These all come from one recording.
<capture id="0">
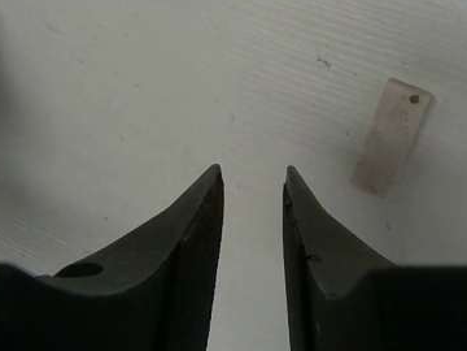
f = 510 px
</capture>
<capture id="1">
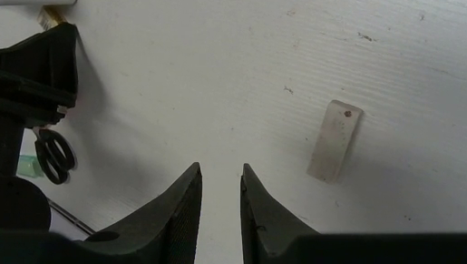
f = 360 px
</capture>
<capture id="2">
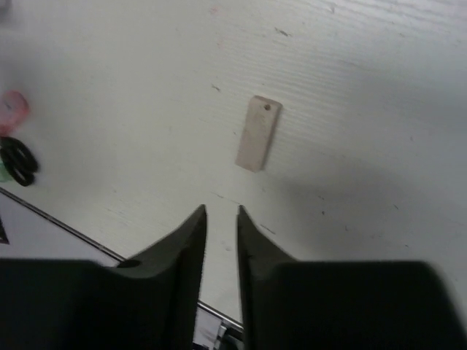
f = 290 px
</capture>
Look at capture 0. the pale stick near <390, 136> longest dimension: 5.4 centimeters.
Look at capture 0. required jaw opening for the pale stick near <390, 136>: 2.1 centimeters.
